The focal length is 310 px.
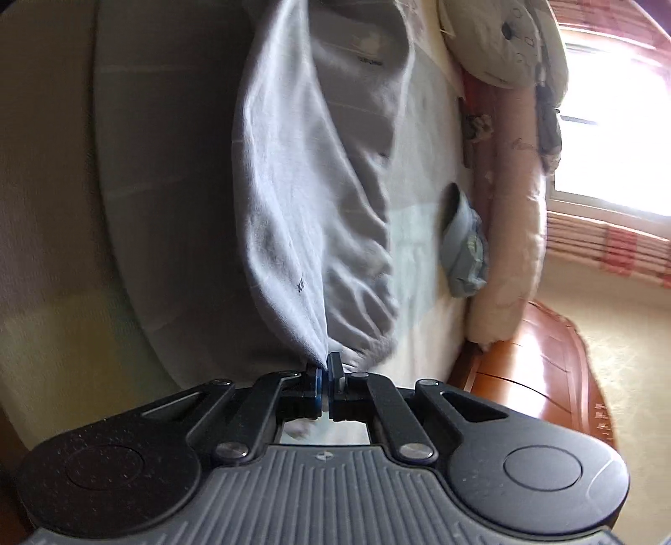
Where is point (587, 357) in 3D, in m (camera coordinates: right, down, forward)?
(1.180, 0.311, 1.012)

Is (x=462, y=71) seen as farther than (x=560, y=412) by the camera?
No

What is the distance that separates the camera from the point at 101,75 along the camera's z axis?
7.7 centimetres

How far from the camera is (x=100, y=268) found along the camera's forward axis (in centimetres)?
10.0

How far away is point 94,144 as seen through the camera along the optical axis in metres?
0.087

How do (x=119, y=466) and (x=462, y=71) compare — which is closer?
(x=119, y=466)

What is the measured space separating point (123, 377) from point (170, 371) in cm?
2.4

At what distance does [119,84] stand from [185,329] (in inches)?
4.49

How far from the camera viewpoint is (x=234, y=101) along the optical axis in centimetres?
13.2

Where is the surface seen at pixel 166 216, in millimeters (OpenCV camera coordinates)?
(-67, -30, 119)

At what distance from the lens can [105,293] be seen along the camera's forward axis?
0.339 ft

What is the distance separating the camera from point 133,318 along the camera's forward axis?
115 mm

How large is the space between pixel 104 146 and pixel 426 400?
141mm

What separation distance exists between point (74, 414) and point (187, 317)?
72 mm

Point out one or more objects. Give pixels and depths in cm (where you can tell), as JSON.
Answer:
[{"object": "bed", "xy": [424, 260], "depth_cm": 43.6}, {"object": "blue cap", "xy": [464, 260], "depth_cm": 54.5}, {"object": "long pink bolster", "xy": [510, 235], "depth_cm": 71.5}, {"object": "grey cushion", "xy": [503, 42]}]

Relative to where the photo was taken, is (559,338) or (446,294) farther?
(559,338)

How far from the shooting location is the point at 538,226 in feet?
2.429

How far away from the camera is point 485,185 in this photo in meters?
0.730
